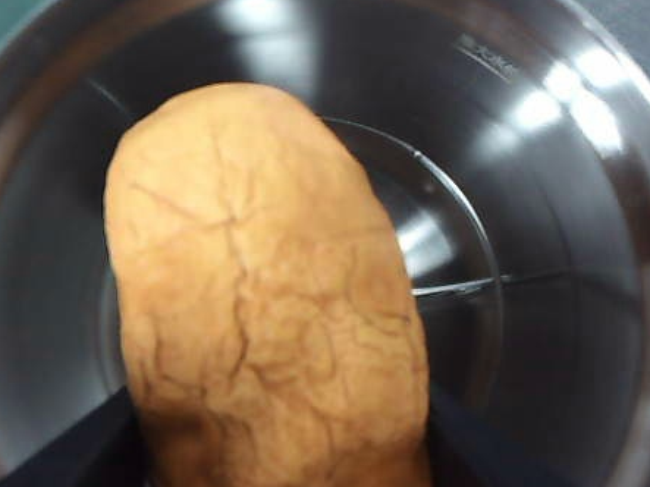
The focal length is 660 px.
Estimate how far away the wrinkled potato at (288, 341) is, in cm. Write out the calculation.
Real size ≈ 4.6 cm
Endpoints: (124, 363), (421, 324)
Size in the image = √((421 - 124)² + (363 - 324)²) = 300 px
Depth = focal length · real size / size in the image = 660 · 4.6 / 300 = 10.1 cm
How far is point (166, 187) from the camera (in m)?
0.10
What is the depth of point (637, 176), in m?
0.14
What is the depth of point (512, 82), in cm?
14.9
